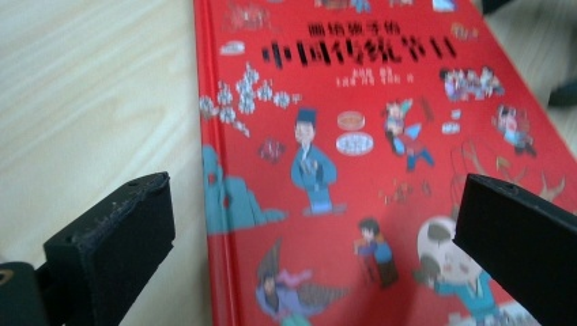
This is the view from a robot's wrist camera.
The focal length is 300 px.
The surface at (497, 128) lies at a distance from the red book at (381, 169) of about 6.7 centimetres.
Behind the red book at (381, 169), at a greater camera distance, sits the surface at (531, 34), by 7.0 centimetres.
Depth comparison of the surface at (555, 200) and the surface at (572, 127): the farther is the surface at (572, 127).
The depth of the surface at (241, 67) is 14.4 centimetres.
